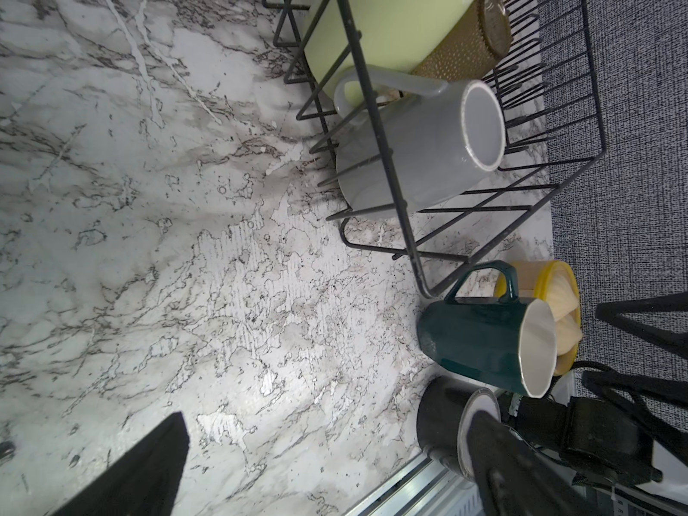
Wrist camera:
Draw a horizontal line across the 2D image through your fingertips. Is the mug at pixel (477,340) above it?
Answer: yes
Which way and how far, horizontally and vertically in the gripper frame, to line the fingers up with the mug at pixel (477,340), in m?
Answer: right 0.145 m, then down 0.092 m
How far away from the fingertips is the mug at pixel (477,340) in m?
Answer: 0.227 m
